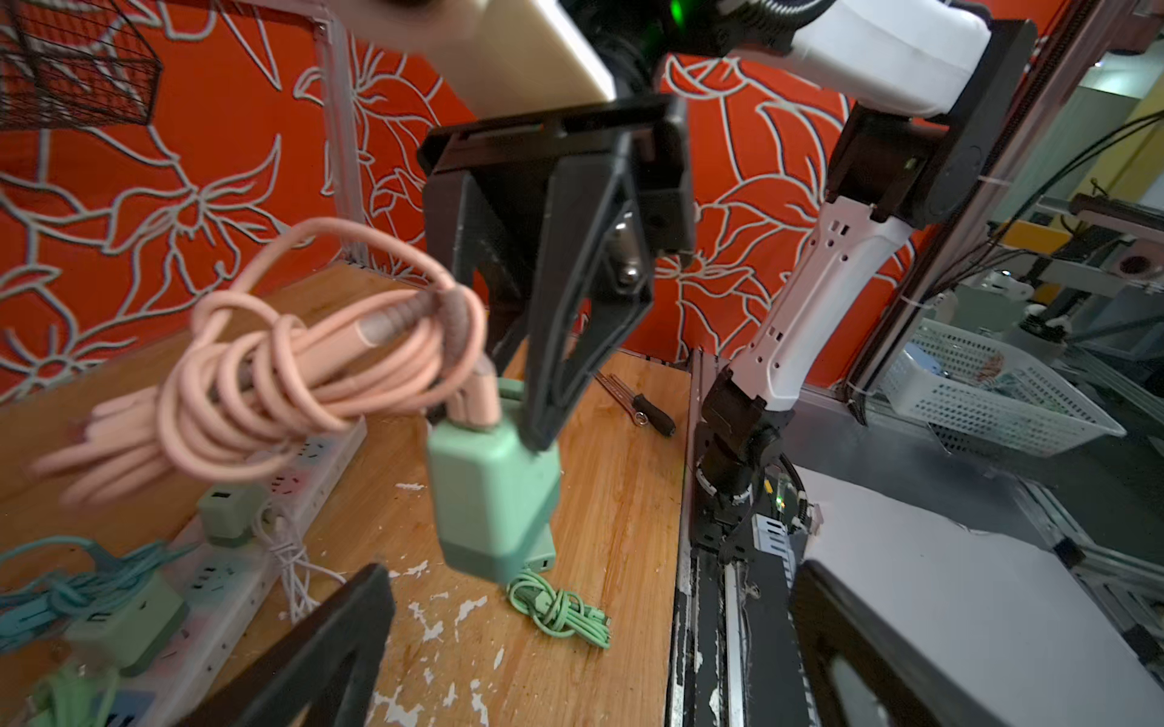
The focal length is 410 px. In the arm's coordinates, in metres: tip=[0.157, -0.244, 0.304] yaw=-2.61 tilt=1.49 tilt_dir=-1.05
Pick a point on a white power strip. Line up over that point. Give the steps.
White power strip: at (224, 579)
Where the gripper would land: below the picture
Error right in the picture ≈ -0.243 m
Error up in the picture ≈ 0.133 m
Picture right, in the arm's axes = (cos(yaw), sin(yaw)) = (cos(-2.61), sin(-2.61)) = (-0.862, -0.507)
Picture up, in the arm's axes = (-sin(yaw), cos(yaw)) = (0.507, -0.862)
Move = error right · picture right + error up · picture up = -0.243 · (-0.862, -0.507) + 0.133 · (0.507, -0.862) = (0.277, 0.009) m
Target = tip + move = (0.157, -0.244) + (0.277, 0.009) = (0.434, -0.235) m
Length of the move = √(0.277² + 0.009²) = 0.277 m
Lined up already (within 0.02 m)? 0.277 ≥ 0.02, so no
